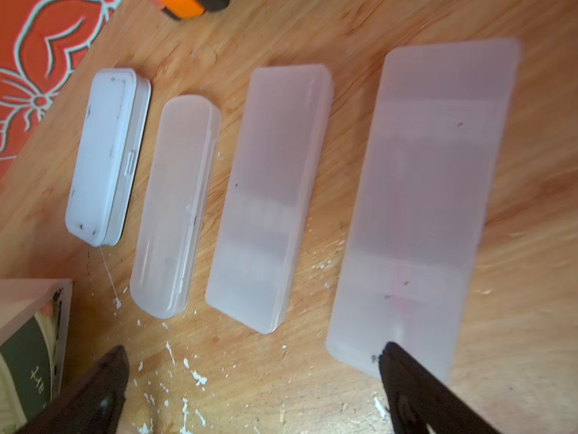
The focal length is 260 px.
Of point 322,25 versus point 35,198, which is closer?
point 322,25

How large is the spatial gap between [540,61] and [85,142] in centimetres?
43.3

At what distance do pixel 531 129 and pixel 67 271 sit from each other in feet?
1.740

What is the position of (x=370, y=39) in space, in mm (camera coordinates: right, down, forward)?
(63, -131, 210)

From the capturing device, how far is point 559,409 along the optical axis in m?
0.162

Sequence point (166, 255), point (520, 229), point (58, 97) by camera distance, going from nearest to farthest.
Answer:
point (520, 229) → point (166, 255) → point (58, 97)

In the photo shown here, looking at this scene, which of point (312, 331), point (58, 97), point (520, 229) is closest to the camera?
point (520, 229)

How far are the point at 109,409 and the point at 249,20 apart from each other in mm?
301

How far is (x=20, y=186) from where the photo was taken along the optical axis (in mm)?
436

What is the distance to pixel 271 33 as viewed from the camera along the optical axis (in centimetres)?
24.3

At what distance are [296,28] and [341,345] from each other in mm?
248

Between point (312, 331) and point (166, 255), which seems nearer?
point (312, 331)

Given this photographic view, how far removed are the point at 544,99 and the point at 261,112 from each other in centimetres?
18.0

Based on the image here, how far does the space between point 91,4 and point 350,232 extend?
502 millimetres

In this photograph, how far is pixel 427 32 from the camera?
0.196 meters

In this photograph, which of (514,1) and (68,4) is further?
(68,4)

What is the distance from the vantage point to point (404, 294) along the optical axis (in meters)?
0.175

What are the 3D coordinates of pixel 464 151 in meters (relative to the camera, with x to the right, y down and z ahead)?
(0.102, -0.036, 0.167)

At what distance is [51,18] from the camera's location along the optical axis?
1.131 ft

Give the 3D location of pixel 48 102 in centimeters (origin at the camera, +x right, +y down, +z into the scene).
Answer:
(-46.1, -20.5, 43.1)

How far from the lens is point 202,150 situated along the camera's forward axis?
0.812 feet

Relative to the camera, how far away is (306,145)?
201 mm

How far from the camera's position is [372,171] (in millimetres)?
189
